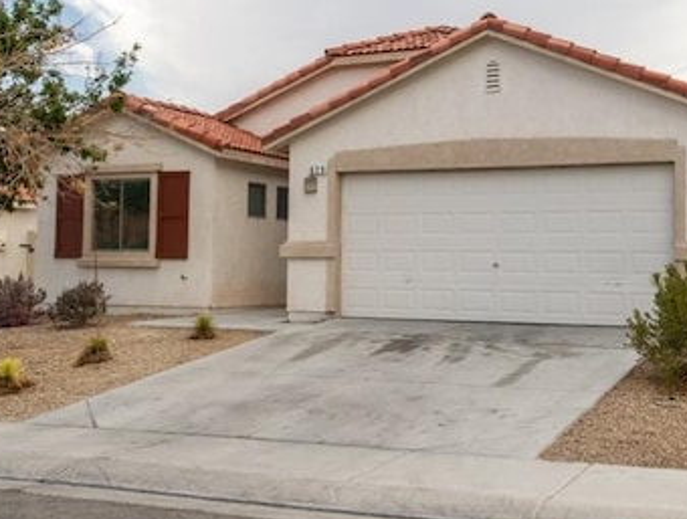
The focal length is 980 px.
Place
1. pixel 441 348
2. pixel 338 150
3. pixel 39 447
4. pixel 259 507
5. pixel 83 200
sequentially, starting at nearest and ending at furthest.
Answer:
pixel 259 507
pixel 39 447
pixel 441 348
pixel 338 150
pixel 83 200

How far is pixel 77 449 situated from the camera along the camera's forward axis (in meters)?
9.10

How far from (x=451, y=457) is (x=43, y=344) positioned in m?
8.42

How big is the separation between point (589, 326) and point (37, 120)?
857 centimetres

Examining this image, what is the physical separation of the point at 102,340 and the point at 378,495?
23.1 feet

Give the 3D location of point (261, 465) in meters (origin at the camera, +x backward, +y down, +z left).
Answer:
(-8.27, 1.71, 0.68)

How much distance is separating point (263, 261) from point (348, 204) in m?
3.84

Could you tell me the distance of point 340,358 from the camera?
12843mm

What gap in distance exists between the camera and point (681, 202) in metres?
13.7

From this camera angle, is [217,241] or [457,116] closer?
[457,116]

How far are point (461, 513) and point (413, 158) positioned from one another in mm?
9192

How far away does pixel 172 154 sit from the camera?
60.2ft

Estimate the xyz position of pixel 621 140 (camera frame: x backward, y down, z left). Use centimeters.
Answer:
(-1413, -174, -405)

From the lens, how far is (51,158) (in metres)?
15.0

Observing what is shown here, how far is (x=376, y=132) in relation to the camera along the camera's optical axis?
15894 mm

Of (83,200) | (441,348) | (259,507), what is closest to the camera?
(259,507)

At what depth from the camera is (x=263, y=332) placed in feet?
49.5

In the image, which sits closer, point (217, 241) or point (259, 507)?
point (259, 507)

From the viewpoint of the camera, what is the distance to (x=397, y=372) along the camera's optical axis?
1188 cm

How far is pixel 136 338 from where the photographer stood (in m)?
14.9

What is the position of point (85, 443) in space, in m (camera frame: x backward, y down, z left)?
(-9.37, 1.72, 2.42)

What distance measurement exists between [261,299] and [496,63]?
23.2ft

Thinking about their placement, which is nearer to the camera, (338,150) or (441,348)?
(441,348)
